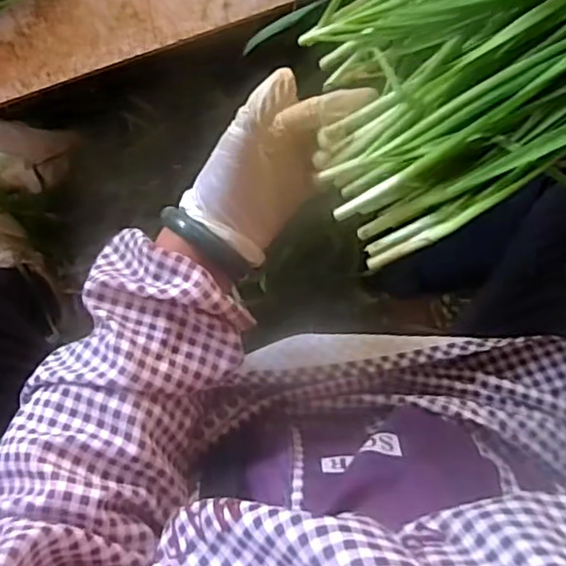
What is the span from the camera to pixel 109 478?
1.164 feet

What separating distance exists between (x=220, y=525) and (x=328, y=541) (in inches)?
2.61

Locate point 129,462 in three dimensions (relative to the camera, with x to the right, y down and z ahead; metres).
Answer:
(-0.089, 0.101, 0.356)

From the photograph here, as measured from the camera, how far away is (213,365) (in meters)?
0.392

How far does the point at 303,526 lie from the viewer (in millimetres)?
277

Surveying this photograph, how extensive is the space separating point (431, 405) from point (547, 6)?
27.7 centimetres

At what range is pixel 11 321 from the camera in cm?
48.8

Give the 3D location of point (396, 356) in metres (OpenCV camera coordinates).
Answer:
(0.083, 0.054, 0.525)

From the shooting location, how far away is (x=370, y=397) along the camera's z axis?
1.630 feet

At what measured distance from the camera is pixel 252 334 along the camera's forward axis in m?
0.798

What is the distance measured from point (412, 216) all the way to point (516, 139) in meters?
0.073

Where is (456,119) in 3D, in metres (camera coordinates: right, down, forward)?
(0.096, -0.096, 0.377)

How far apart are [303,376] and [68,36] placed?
0.401m

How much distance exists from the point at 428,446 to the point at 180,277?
188 mm

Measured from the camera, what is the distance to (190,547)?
0.324 meters

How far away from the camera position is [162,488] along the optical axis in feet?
1.216

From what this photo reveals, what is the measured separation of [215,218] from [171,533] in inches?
7.27

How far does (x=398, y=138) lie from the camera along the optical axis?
386 mm
